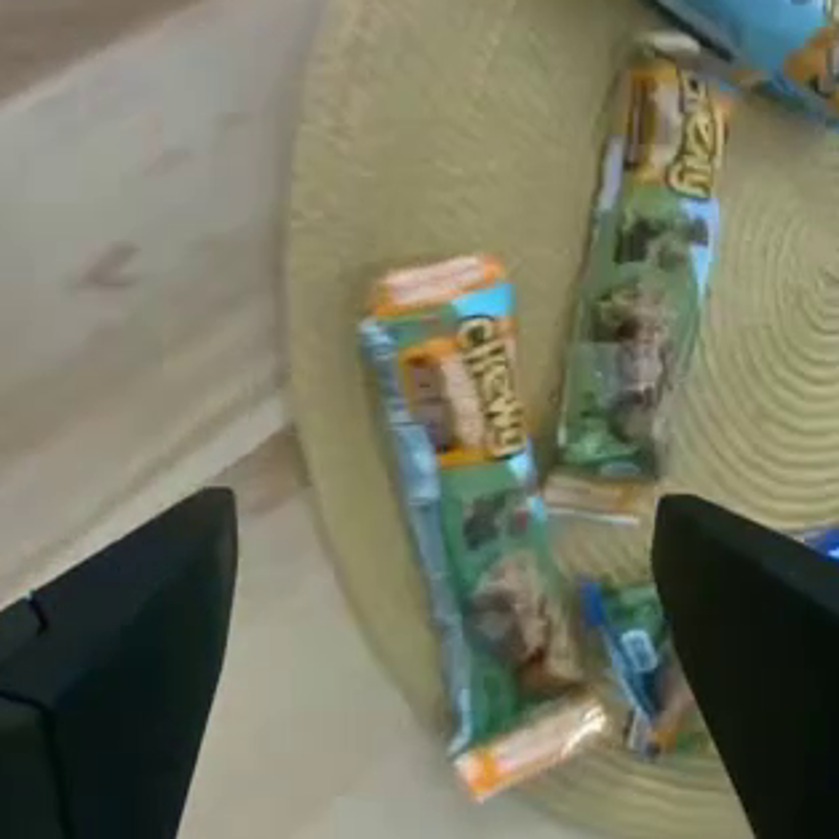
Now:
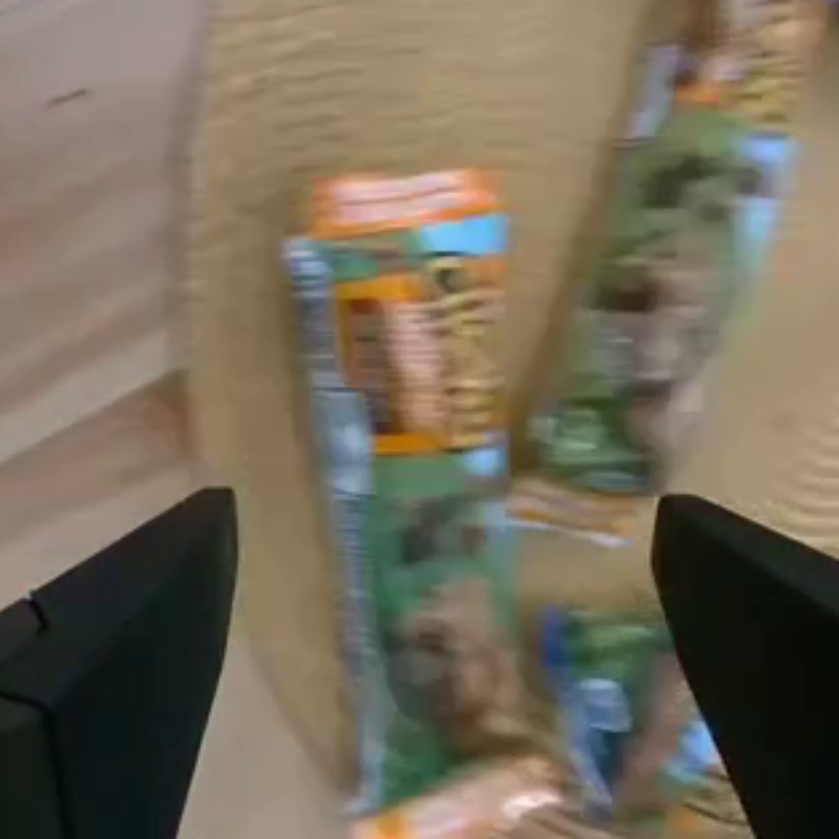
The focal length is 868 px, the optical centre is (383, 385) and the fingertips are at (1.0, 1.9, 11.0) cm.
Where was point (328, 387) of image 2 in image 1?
[399, 423]
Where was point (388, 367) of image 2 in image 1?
[443, 403]
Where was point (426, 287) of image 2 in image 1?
[462, 342]
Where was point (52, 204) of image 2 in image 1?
[198, 316]
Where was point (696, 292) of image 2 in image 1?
[663, 321]
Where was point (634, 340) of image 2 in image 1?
[621, 362]
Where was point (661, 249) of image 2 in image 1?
[631, 292]
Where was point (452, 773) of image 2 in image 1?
[525, 713]
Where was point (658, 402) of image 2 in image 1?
[645, 406]
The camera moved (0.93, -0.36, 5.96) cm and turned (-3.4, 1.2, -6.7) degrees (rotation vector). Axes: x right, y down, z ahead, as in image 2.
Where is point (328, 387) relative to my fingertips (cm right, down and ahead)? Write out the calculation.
In image 1: (399, 423)
Lens distortion: small
With the camera's turn undone = (399, 423) rotated by (3.4, -1.2, 6.7) degrees = (379, 372)
Disparity in x = 379 − 328 = 51 px
Pixels from centre = 379 − 383 = -4 px
Depth = (focal length × move right − pixels from centre × move ahead) ÷ disparity = (868 × 0.93 − (-4) × 5.96) ÷ 51 = (807.24 − (-23.84)) ÷ 51 = 831.08 ÷ 51 = 16.3 cm
Right of the camera = (x − centre x) × depth ÷ focal length = (328 − 383) × 16.3 ÷ 868 = -1.0 cm
Down from the camera = (y − centre y) × depth ÷ focal length = (387 − 385) × 16.3 ÷ 868 = 0.0 cm
From the fingertips = (right, down, depth) − fingertips = (-1.0, 0.0, 16.3) − (1.0, 1.9, 11.0) = (-2.0, -1.9, 5.3) cm
Between the fingers? no
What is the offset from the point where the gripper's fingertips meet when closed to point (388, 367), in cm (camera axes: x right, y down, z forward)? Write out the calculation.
In image 1: (443, 403)
Lens distortion: small
With the camera's turn undone = (443, 403) rotated by (3.4, -1.2, 6.7) degrees = (425, 357)
Disparity in x = 425 − 388 = 37 px
Pixels from centre = 425 − 383 = 42 px
Depth = (focal length × move right − pixels from centre × move ahead) ÷ disparity = (868 × 0.93 − 42 × 5.96) ÷ 37 = (807.24 − 250.32) ÷ 37 = 556.92 ÷ 37 = 15.1 cm
Right of the camera = (x − centre x) × depth ÷ focal length = (388 − 383) × 15.1 ÷ 868 = 0.1 cm
Down from the camera = (y − centre y) × depth ÷ focal length = (367 − 385) × 15.1 ÷ 868 = -0.3 cm
From the fingertips = (right, down, depth) − fingertips = (0.1, -0.3, 15.1) − (1.0, 1.9, 11.0) = (-0.9, -2.2, 4.1) cm
Between the fingers? no
